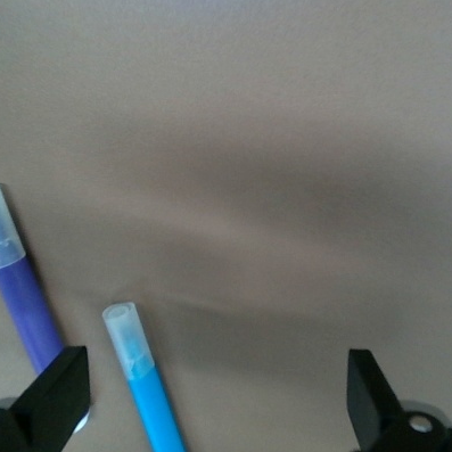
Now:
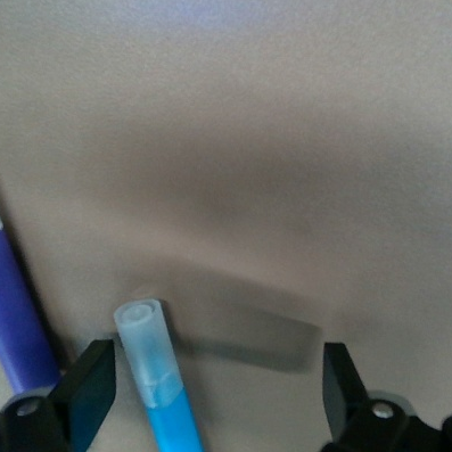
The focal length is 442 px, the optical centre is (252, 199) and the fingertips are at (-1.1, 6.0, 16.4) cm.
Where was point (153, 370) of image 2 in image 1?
[130, 352]
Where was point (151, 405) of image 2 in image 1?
[130, 377]
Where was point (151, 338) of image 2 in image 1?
[128, 329]
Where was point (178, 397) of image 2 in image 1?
[150, 371]
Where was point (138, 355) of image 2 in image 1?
[119, 341]
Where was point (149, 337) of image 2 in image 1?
[127, 329]
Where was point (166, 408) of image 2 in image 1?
[141, 379]
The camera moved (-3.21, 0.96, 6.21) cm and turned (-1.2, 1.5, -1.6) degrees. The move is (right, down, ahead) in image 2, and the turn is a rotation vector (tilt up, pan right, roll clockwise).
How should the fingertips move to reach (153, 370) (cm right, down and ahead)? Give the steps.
Match in image 1: (130, 352)
Lens distortion: small
Without the rotation = (130, 352) rotated by (1.2, -1.5, 1.6) degrees = (114, 339)
Disparity in x = 114 − 153 = -39 px
Pixels from centre = 114 − 252 = -138 px
Depth = (focal length × move right − pixels from centre × move ahead) / disparity = (442 × (-3.21) − (-138) × 6.21) / (-39) = (-1418.82 − (-856.98)) / (-39) = -561.84 / (-39) = 14.4 cm
Right of the camera = (x − centre x) × depth / focal length = (153 − 252) × 14.4 / 442 = -3.2 cm
Down from the camera = (y − centre y) × depth / focal length = (370 − 199) × 14.4 / 442 = 5.6 cm
From the fingertips = (right, down, depth) − fingertips = (-3.2, 5.6, 14.4) − (-1.1, 6.0, 16.4) = (-2.1, -0.4, -2.0) cm
Between the fingers? maybe
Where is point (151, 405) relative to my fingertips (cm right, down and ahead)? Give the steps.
Match in image 1: (130, 377)
Lens distortion: small
Without the rotation = (130, 377) rotated by (1.2, -1.5, 1.6) degrees = (114, 364)
Disparity in y = 364 − 405 = -41 px
Pixels from centre = 364 − 199 = 165 px
Depth = (focal length × move down − pixels from centre × move ahead) / disparity = (442 × 0.96 − 165 × 6.21) / (-41) = (424.32 − 1024.65) / (-41) = -600.33 / (-41) = 14.6 cm
Right of the camera = (x − centre x) × depth / focal length = (151 − 252) × 14.6 / 442 = -3.3 cm
Down from the camera = (y − centre y) × depth / focal length = (405 − 199) × 14.6 / 442 = 6.8 cm
From the fingertips = (right, down, depth) − fingertips = (-3.3, 6.8, 14.6) − (-1.1, 6.0, 16.4) = (-2.2, 0.8, -1.8) cm
Between the fingers? maybe
